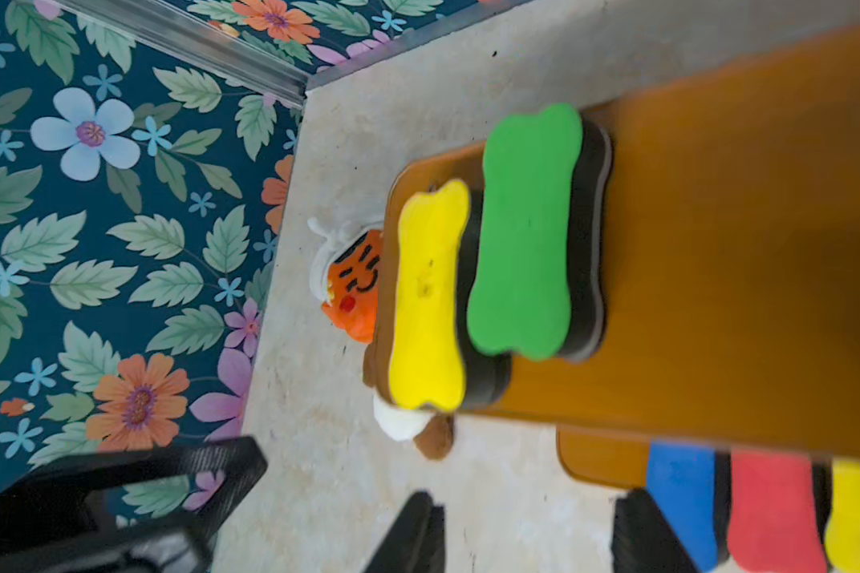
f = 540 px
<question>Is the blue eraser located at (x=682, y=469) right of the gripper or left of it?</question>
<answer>right</answer>
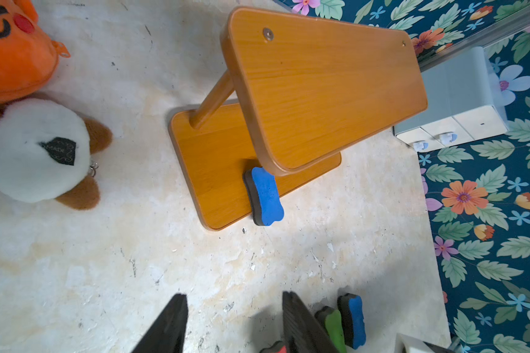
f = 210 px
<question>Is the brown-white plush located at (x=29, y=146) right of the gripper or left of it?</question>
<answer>left</answer>
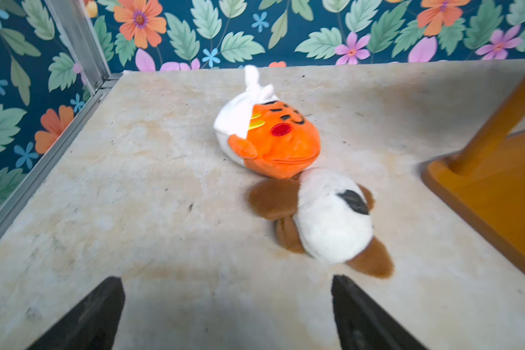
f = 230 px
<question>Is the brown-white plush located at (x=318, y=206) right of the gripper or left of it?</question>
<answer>right</answer>
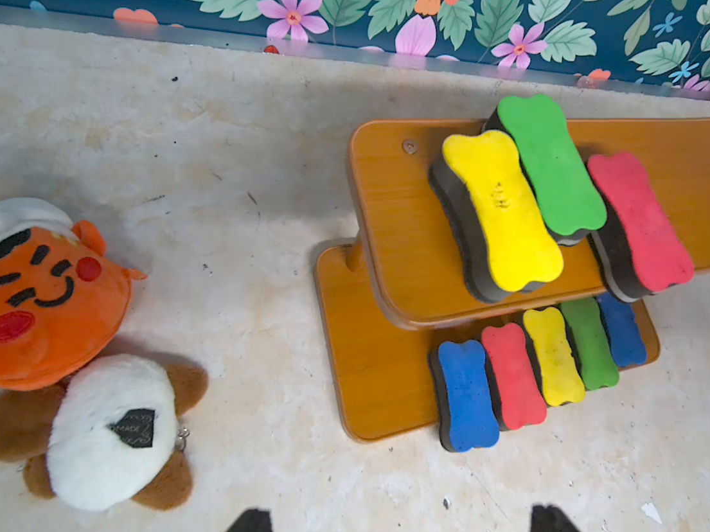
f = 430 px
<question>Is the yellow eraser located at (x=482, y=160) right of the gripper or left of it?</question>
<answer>right</answer>
